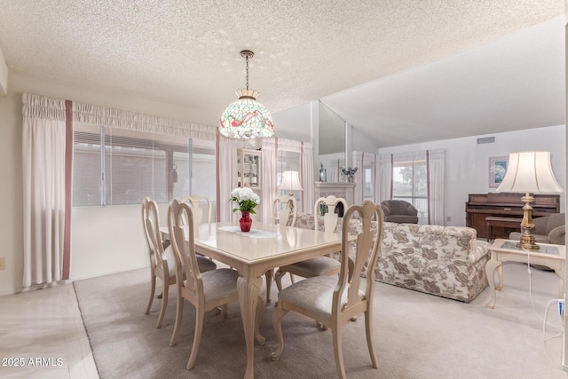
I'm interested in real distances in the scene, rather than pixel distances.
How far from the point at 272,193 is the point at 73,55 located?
338cm

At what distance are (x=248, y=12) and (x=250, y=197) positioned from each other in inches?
56.2

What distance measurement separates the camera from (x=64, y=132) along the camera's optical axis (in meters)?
3.18

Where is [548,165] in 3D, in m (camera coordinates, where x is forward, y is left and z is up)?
(2.36, -2.28, 0.21)

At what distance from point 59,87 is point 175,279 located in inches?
110

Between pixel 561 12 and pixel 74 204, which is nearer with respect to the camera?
pixel 561 12

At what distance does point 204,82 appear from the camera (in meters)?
3.32

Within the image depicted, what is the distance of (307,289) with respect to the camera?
175 centimetres

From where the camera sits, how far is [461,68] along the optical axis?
4359mm

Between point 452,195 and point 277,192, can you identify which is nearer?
point 277,192

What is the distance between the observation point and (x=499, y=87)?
15.2 feet

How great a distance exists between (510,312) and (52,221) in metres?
4.72

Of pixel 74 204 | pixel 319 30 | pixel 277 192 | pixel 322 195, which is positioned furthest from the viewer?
pixel 322 195

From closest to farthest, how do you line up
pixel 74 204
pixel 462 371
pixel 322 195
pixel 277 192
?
1. pixel 462 371
2. pixel 74 204
3. pixel 277 192
4. pixel 322 195

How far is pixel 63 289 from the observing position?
9.91 feet

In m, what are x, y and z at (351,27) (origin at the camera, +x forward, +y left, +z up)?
(2.26, -0.56, 1.34)

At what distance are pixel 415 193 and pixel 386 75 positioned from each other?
5008 millimetres

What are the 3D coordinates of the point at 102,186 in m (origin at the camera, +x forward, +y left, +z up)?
(3.50, 2.33, 0.03)

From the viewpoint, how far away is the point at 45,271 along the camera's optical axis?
10.1ft

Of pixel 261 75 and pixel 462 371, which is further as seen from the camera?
pixel 261 75

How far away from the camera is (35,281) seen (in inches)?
119

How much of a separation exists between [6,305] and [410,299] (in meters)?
3.88

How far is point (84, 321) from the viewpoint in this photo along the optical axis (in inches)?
89.5
